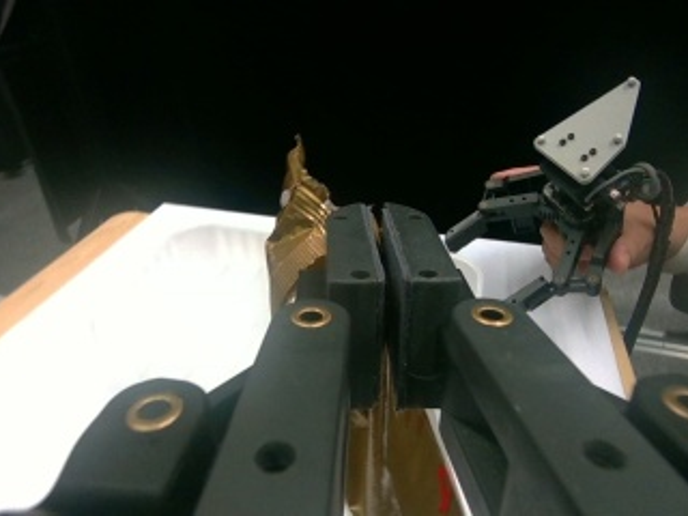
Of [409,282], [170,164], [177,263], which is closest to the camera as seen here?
[409,282]

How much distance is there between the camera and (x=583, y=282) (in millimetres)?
345

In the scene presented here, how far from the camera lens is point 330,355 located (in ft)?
0.217

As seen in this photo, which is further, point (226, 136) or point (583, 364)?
point (226, 136)

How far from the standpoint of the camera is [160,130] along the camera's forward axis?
4.091 ft

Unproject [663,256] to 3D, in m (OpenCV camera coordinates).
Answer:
(0.260, -0.001, 0.377)

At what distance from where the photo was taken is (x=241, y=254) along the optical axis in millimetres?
381

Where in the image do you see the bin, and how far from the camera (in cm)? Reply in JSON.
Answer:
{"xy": [211, 231], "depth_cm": 37.7}

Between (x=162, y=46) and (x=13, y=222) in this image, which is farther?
(x=13, y=222)

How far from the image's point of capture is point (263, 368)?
0.063 metres

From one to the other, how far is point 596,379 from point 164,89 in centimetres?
116.1

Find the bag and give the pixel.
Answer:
(304, 231)

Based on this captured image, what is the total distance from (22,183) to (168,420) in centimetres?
261.4

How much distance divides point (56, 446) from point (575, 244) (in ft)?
1.306

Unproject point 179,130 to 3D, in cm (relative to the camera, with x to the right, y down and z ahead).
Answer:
(-43.0, -33.4, 121.7)

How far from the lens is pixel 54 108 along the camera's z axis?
49.80 inches

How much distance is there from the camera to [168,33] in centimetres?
107.8

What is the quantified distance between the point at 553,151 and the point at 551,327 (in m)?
0.155

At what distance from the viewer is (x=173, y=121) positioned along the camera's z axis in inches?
47.62
